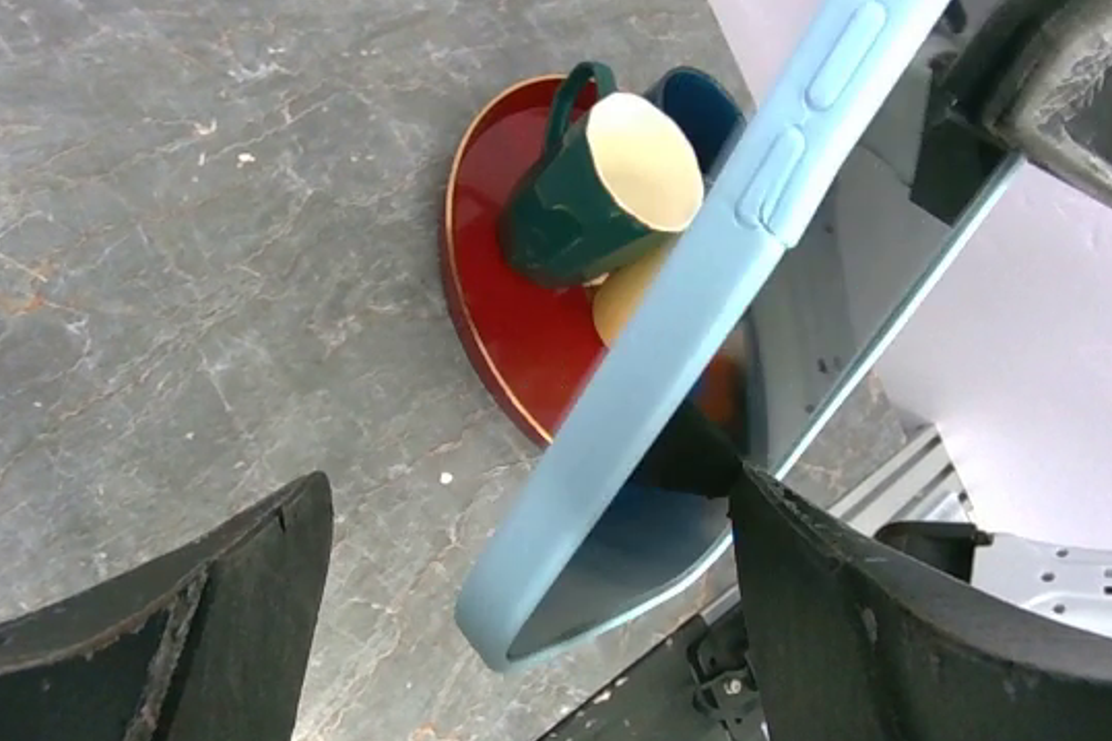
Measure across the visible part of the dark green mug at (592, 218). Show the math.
Physical size ≈ 12.2 cm
Edges: (558, 288), (651, 102)
Size in pixels = √((651 - 558)² + (288 - 102)²) = 208 px
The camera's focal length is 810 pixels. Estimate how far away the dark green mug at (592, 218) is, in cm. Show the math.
Distance from the camera = focal length × physical size / size in pixels = 810 × 12.2 / 208 = 47.5 cm
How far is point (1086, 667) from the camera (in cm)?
6.4
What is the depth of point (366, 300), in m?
0.45
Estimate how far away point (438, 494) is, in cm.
44.5
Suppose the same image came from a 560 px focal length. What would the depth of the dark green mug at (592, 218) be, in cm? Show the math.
Distance from the camera = focal length × physical size / size in pixels = 560 × 12.2 / 208 = 32.8 cm
